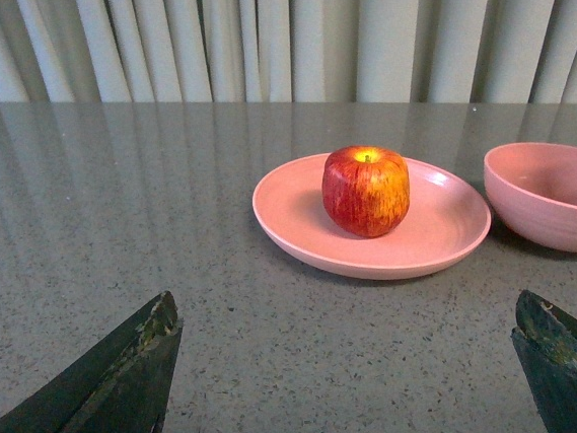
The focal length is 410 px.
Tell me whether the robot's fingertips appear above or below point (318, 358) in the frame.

Above

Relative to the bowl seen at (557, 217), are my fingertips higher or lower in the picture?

Lower

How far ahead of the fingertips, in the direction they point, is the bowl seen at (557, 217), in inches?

6.6 inches

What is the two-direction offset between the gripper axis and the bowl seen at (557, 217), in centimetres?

Right 17.2 centimetres / down 7.7 centimetres

